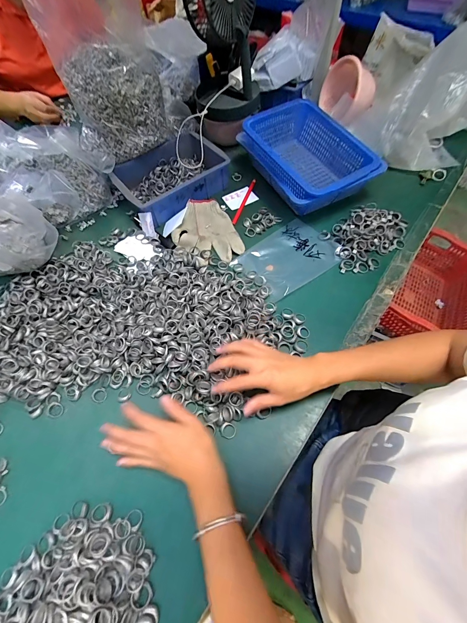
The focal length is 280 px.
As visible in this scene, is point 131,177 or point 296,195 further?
point 131,177

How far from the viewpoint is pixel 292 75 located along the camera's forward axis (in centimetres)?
79.8

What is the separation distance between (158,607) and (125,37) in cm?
101.1

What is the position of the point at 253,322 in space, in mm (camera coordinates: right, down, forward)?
(35, 18, 489)

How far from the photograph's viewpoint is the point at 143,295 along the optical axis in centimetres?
53.1

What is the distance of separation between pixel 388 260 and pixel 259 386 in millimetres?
386

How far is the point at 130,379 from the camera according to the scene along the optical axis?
18.38 inches

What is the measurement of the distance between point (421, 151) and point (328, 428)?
0.68 meters

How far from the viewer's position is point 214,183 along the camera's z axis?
66.9cm

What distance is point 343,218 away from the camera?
0.62m

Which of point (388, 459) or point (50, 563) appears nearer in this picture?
point (388, 459)

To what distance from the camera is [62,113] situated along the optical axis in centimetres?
95.3

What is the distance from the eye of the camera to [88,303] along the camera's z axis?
537 millimetres

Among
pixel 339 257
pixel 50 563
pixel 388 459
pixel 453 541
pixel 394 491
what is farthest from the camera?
pixel 339 257

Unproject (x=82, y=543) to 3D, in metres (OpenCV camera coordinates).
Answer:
(-0.191, 0.292, 0.356)

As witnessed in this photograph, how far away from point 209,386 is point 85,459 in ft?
0.69

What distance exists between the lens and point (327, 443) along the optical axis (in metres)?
0.49

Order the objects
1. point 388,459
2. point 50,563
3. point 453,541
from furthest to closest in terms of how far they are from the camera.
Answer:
point 50,563
point 388,459
point 453,541

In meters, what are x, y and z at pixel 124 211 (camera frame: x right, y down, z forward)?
(-0.267, -0.246, 0.693)

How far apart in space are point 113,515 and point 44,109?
1126mm

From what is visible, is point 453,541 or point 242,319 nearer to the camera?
point 453,541

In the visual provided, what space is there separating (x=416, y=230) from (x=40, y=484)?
2.687ft

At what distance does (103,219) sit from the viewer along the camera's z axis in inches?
27.29
